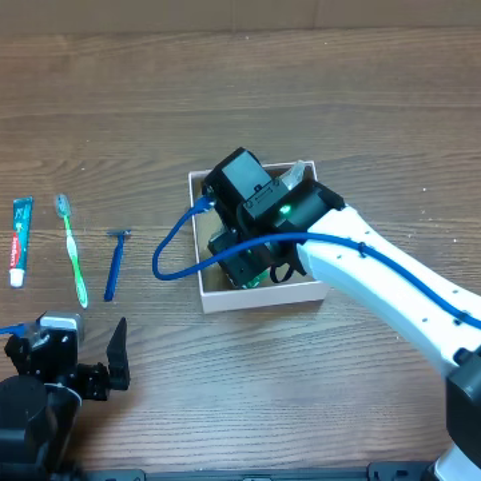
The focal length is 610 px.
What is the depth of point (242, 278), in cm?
74.0
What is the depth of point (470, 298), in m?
0.471
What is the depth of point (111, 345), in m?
0.721
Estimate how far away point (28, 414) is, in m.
0.580
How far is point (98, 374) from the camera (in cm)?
69.6
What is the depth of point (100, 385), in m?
0.711
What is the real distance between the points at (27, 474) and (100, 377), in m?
0.130
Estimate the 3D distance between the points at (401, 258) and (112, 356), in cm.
36.6
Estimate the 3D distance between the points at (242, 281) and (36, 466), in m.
0.303
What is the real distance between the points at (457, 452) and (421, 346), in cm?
17.0
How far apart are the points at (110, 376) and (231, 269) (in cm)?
19.4
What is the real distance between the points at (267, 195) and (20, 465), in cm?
36.5
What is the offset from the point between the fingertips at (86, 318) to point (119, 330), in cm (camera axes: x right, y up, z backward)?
5.0, -1.0, 3.8
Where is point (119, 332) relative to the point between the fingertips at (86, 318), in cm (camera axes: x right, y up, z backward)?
5.1, -1.1, 4.1
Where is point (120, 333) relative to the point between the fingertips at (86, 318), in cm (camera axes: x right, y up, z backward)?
5.2, -1.3, 4.0
